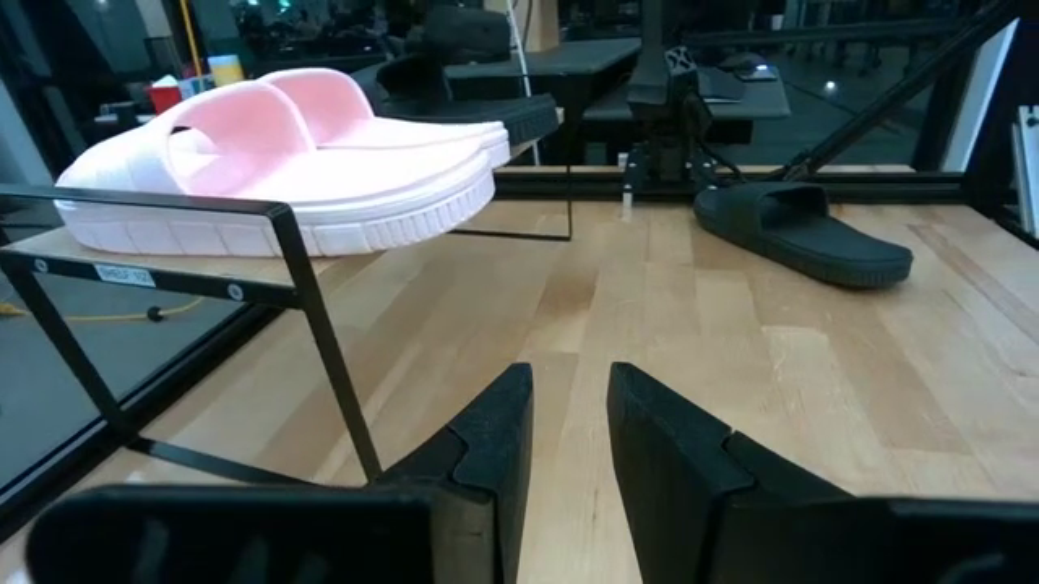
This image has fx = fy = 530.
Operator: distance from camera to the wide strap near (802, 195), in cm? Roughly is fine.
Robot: About 55 cm
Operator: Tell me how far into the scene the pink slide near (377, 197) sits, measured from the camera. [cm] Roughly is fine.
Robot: About 22 cm
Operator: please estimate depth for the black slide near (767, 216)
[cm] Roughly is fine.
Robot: About 55 cm
